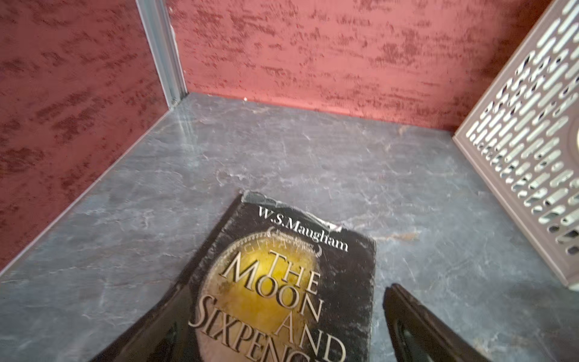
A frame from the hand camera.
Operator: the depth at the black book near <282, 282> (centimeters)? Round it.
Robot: 16 centimetres.
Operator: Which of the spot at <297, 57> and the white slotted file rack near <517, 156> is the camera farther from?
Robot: The spot at <297, 57> is deeper.
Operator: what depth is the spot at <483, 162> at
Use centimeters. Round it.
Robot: Around 31 centimetres.
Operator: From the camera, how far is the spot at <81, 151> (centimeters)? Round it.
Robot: Roughly 27 centimetres from the viewpoint.
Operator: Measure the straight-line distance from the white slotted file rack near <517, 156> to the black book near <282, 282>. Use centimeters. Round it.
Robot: 34 centimetres
